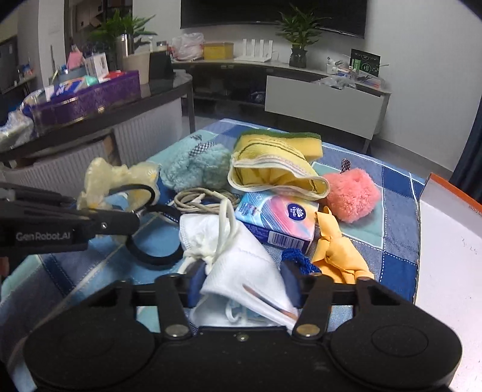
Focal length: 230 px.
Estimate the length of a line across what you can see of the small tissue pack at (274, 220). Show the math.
Physical size ≈ 4.9 cm
Edge pixels: (269, 244), (281, 194)
Apparent size = √((281 − 269)² + (244 − 194)²) = 51 px
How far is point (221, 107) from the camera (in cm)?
149.2
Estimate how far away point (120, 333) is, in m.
0.049
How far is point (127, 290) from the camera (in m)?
0.076
